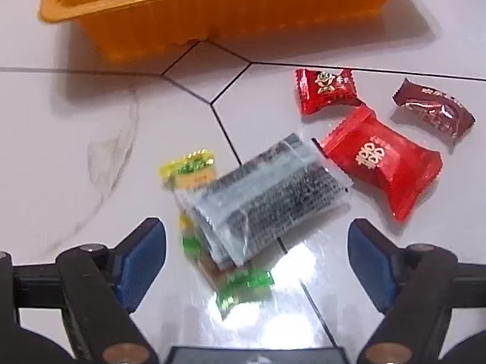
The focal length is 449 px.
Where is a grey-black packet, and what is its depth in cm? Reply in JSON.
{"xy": [269, 200], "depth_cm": 21.2}
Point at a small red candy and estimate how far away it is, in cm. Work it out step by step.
Position in the image: (326, 90)
Edge pixels: (297, 94), (354, 83)
Span in the image = √((354 − 297)² + (94 − 83)²) = 58 px
True span ≈ 3.7 cm
Distance = focal length × true span / span in the image = 449 × 3.7 / 58 = 28.6 cm
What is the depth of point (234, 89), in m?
0.30
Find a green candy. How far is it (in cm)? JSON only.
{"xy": [243, 285], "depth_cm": 21.0}
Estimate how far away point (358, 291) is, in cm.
21.3
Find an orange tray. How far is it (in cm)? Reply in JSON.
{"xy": [209, 20], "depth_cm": 30.0}
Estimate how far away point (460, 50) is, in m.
0.32
